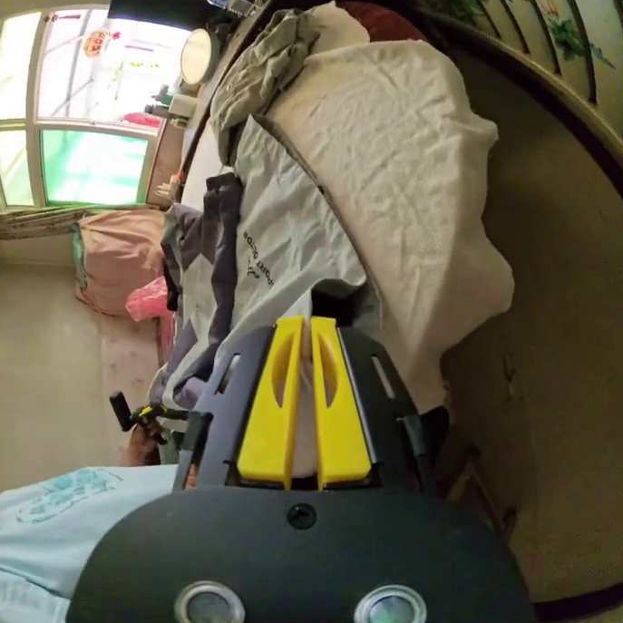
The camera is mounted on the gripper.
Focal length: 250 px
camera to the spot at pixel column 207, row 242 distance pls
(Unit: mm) 585 mm.
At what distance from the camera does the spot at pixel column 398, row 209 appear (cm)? 25.2 cm.
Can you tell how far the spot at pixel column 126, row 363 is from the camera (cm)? Somewhere near 234.7 cm.
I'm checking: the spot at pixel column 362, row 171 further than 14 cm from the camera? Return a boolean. True
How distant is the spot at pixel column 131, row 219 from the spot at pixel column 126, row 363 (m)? Best guess: 1.570 m.
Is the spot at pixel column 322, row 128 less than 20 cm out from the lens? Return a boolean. False
